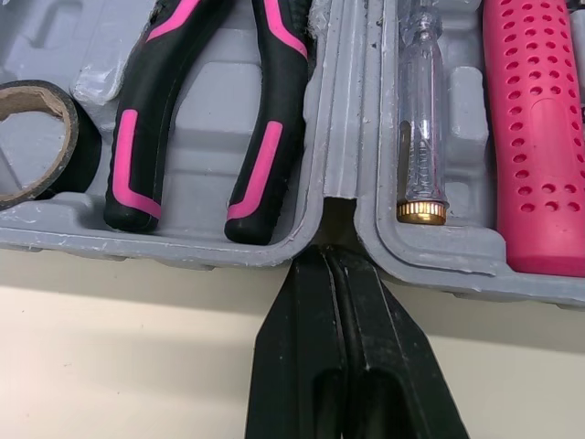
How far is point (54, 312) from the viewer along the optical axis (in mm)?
104

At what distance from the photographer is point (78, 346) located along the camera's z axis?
0.101 metres

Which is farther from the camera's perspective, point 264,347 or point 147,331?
point 147,331

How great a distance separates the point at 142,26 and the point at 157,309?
0.082m

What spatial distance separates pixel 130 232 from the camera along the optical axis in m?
0.094

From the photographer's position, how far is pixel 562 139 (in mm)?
86

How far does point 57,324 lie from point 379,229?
0.095m

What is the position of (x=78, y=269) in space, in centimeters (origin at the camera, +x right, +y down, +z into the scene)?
(-6.6, 1.5, 10.8)

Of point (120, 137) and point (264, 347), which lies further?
point (120, 137)

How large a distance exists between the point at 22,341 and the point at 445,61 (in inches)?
5.94

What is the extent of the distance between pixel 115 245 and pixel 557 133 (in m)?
0.109

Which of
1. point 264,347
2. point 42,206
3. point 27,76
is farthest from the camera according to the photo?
point 27,76

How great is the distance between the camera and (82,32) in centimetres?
12.2

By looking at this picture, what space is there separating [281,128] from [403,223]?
3.8 cm

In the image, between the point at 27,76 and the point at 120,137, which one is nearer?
the point at 120,137

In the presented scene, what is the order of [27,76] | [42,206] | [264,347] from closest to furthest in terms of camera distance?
1. [264,347]
2. [42,206]
3. [27,76]

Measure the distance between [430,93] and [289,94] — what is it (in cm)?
3.8

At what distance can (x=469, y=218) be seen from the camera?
3.94 inches

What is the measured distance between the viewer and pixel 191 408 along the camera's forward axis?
0.313ft

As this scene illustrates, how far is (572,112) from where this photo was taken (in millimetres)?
89

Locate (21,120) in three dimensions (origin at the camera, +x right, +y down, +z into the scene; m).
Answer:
(-0.086, -0.032, 0.112)

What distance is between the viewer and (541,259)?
79mm

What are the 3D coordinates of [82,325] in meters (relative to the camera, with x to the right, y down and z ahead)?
(-0.061, 0.030, 0.103)
